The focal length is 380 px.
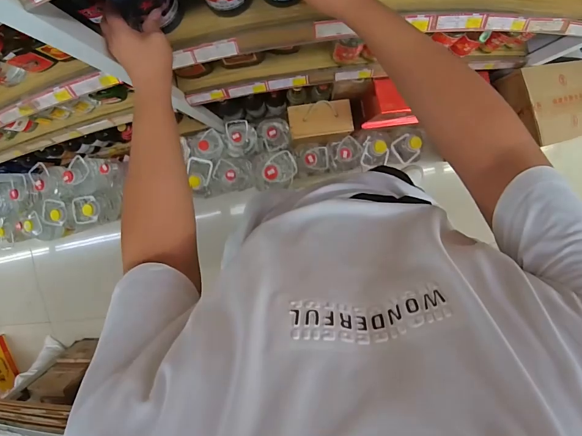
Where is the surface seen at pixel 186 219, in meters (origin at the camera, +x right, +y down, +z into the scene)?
(-0.129, 0.002, 0.453)

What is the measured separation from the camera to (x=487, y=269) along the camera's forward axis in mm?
248

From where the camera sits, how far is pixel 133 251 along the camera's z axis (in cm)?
40.9

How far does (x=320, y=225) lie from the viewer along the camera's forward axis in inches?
15.03

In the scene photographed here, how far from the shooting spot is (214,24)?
0.505 metres

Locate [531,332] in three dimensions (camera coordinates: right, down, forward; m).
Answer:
(0.142, 0.068, 0.182)

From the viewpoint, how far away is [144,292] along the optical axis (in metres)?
0.329

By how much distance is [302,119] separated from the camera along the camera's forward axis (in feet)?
3.639

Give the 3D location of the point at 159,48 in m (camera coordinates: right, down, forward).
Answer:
(-0.160, -0.209, 0.410)

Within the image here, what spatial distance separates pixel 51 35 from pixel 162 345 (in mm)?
337

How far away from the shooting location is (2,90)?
20.11 inches

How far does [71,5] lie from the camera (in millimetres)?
394

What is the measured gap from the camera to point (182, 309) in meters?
0.318
